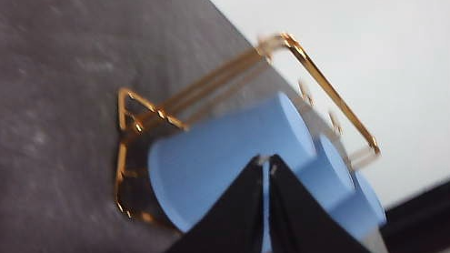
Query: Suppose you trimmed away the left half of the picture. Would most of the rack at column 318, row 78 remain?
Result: yes
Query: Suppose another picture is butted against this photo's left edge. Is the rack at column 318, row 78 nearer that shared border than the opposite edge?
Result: no
